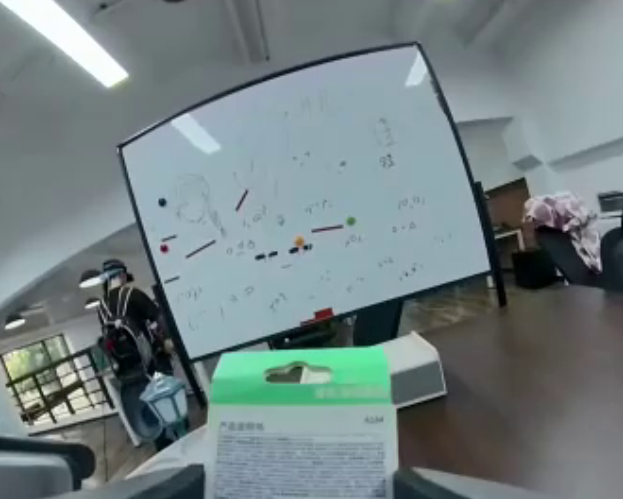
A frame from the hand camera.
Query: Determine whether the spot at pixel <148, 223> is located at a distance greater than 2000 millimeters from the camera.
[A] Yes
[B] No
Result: B
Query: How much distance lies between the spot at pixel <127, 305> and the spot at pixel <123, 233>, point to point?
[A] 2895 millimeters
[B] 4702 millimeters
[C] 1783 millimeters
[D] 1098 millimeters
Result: C
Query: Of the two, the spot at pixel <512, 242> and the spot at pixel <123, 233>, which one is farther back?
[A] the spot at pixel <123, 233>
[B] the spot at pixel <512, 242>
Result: B
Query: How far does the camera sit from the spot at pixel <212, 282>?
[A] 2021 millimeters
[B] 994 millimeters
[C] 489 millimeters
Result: B
